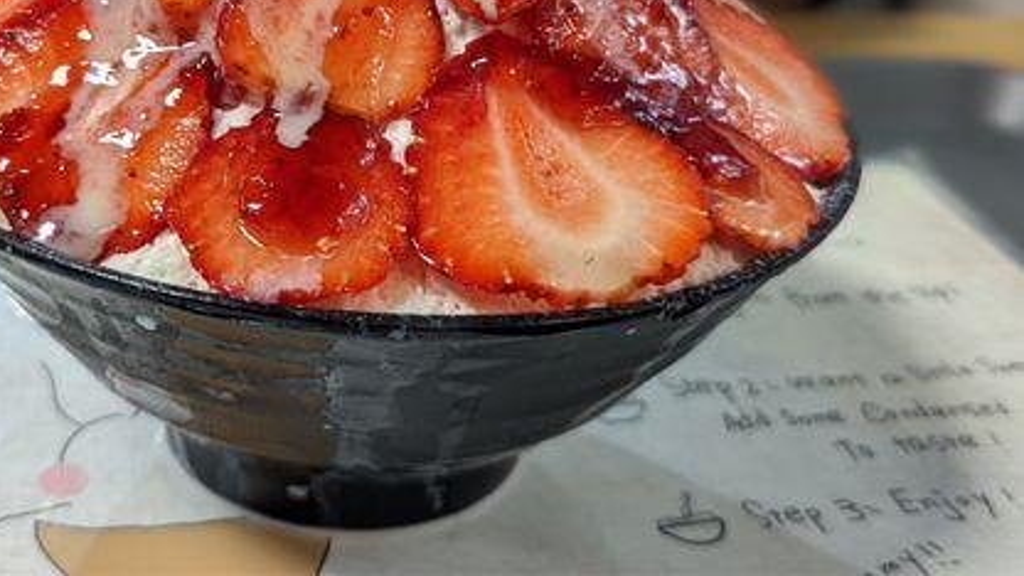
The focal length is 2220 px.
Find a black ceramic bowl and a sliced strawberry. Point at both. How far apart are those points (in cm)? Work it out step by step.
Black ceramic bowl: at (348, 372), depth ~ 35.5 cm
Sliced strawberry: at (547, 185), depth ~ 36.1 cm
Difference across the image ~ 4.4 cm
Depth difference = 36.1 - 35.5 = 0.6 cm
Distance = sqrt(difference across the image**2 + depth difference**2) = sqrt(4.4**2 + 0.6**2) = 4.4 cm
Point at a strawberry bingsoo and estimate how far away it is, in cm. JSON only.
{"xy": [370, 28], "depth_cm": 37.1}
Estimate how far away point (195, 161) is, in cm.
36.3
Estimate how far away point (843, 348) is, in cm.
47.2
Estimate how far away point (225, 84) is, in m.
0.375
